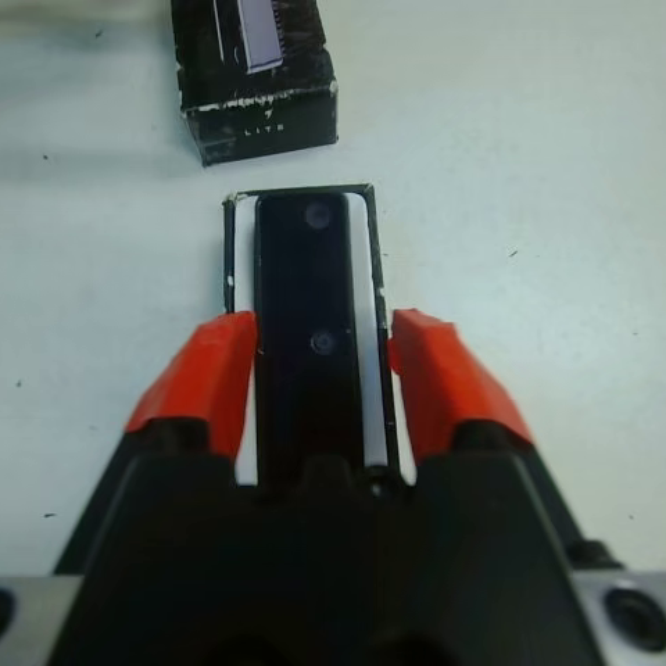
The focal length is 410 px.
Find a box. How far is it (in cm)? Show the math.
Pixel: (255, 72)
Opposite edges: (179, 84), (331, 68)
Apparent size = sqrt((331 - 179)**2 + (84 - 68)**2) = 153 px
Physical size ~ 5.4 cm
Distance = focal length * physical size / apparent size = 410 * 5.4 / 153 = 14.5 cm
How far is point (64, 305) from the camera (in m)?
0.150
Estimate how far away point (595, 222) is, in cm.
15.0
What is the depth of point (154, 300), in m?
0.150
